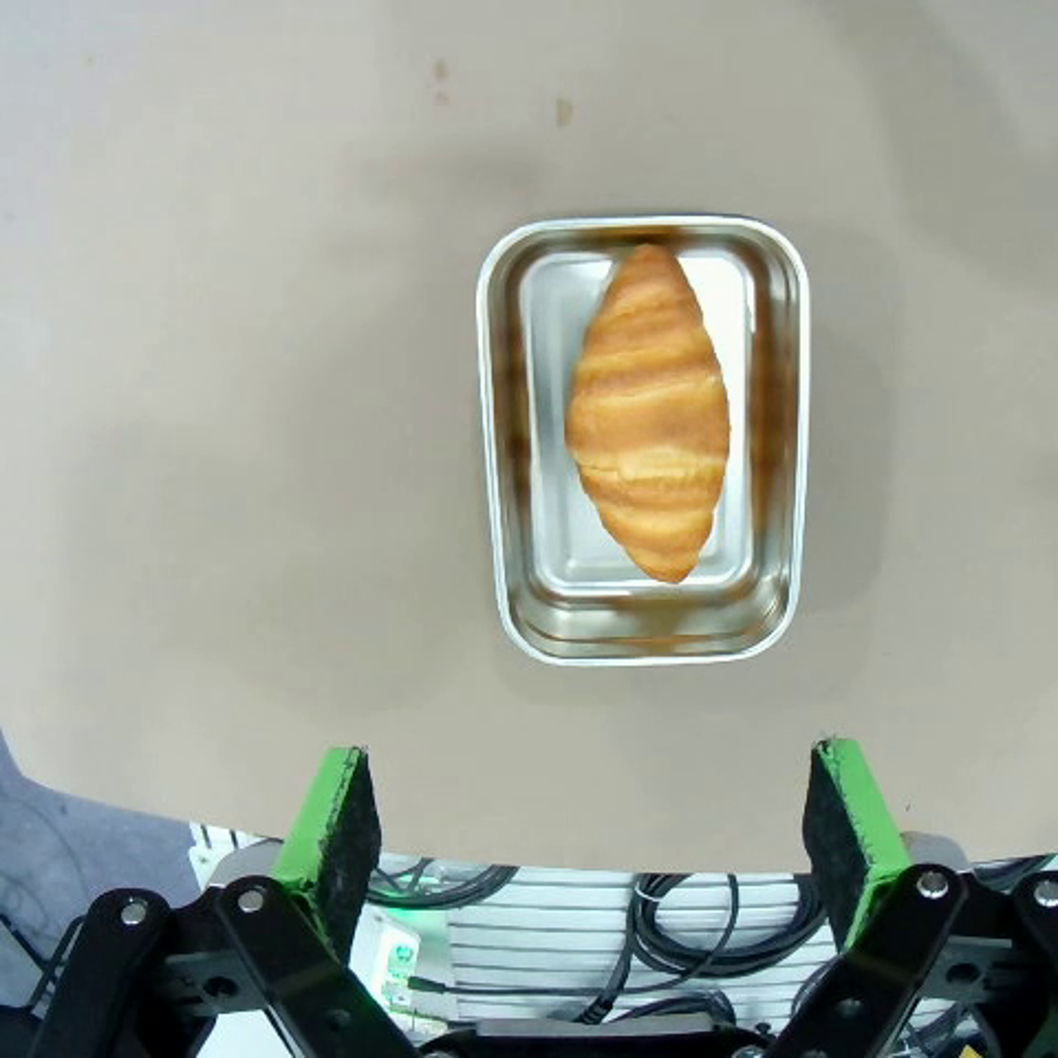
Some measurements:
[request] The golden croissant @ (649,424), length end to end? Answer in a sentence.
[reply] It comes to about 12.6 centimetres.
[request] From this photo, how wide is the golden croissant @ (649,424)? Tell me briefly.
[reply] 6.5 centimetres or so.
